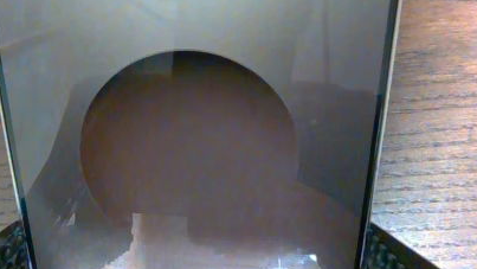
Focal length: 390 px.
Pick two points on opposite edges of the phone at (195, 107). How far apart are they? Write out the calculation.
Actual span ≈ 7.6 cm
Edge pixels: (0, 107), (385, 107)
Span in pixels = 385 − 0 = 385 px
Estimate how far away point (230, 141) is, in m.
0.078
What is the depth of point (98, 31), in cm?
7.1
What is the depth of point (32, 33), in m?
0.071
